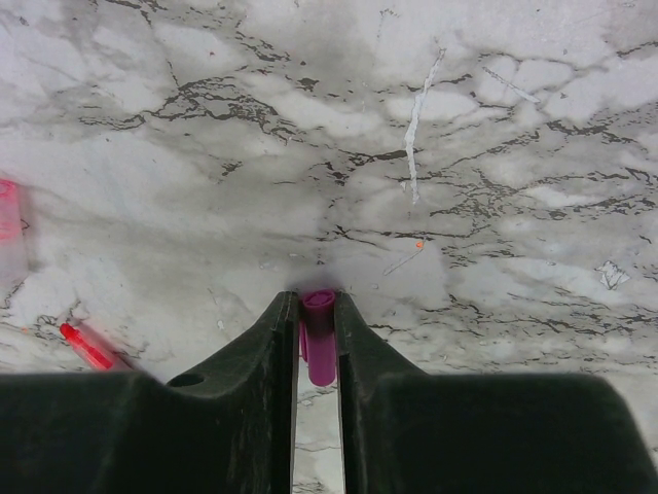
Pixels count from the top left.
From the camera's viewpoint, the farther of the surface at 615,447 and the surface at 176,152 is the surface at 176,152.
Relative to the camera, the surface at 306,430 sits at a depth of 19.3 centimeters.
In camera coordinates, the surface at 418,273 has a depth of 14.2 centimeters.
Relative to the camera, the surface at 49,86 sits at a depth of 12.0 centimeters.
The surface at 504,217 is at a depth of 12.8 centimeters.
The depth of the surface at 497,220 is 12.9 centimeters.
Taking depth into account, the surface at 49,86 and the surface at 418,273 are 13.1 centimeters apart.
